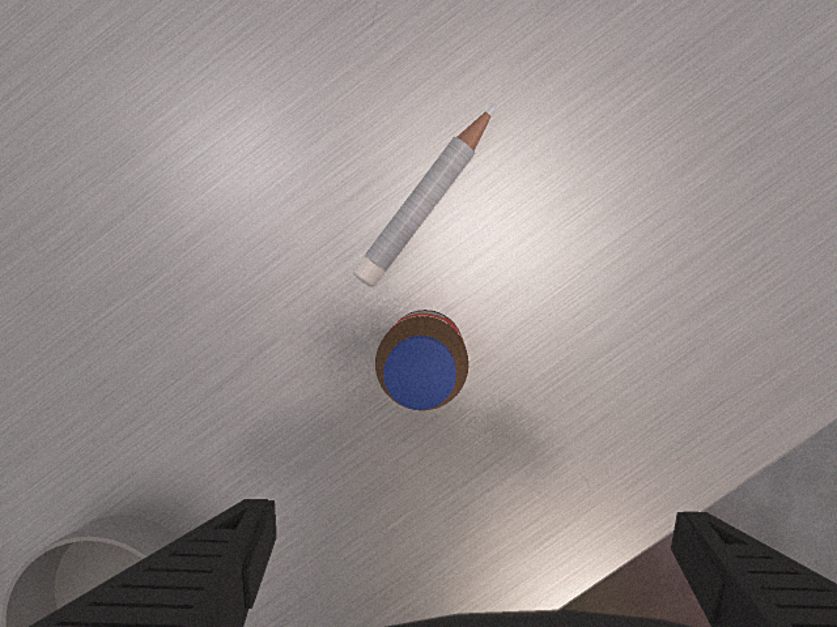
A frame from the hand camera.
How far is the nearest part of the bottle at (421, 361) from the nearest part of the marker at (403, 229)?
23 mm.
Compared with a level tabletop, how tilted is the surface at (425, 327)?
66 deg.
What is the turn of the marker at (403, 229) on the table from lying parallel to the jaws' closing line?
54 deg.
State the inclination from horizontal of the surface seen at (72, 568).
0 deg.
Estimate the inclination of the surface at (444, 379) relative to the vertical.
90 deg.
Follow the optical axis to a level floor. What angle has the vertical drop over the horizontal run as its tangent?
86 deg.
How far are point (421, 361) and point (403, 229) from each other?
101 mm.
